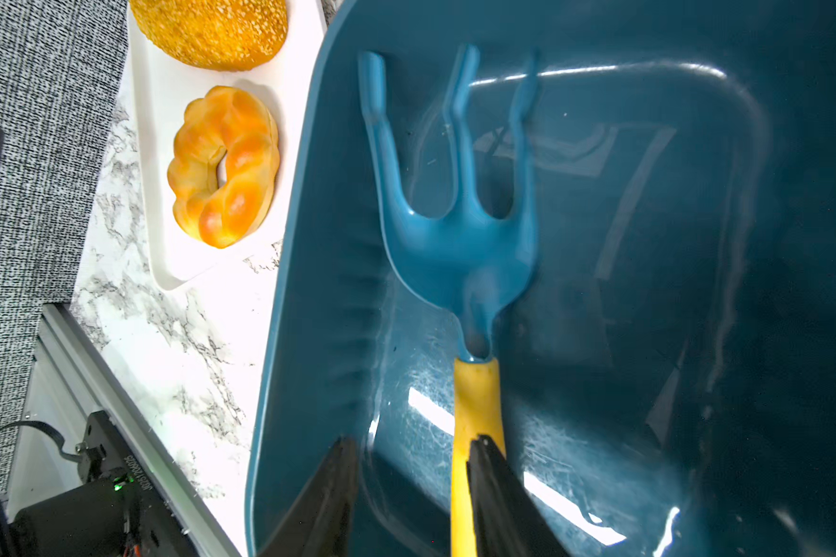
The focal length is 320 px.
Which way should you move, and how far in each direction, so you point directly at the storage box near (312, 305), in centimetres? 4.3cm left and 1.7cm up
how far away is the rake near (460, 247) from the camera in this shot
In centimetres, please. About 13.2cm
Find how much the rake near (460, 247) is above or below the end effector axis, per the wrist camera. In centimetres, please. 3.9cm up
Sideways distance, fingertips to the rake near (460, 247), in centimetres? 1.9cm right
How far ahead, along the approach direction, is the storage box near (312, 305) from the gripper fingers, in centimetres? About 5.4cm
